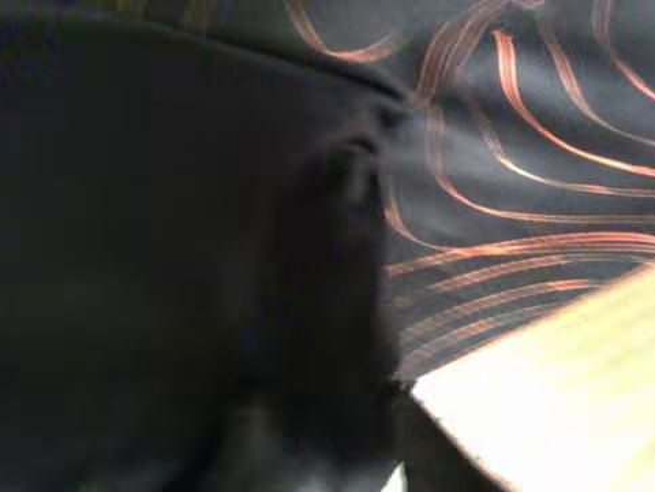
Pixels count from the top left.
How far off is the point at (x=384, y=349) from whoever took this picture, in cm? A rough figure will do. 11 centimeters
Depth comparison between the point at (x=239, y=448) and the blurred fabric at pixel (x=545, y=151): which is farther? the blurred fabric at pixel (x=545, y=151)
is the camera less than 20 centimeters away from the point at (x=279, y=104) yep
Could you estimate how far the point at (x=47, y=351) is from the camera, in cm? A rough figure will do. 9 centimeters
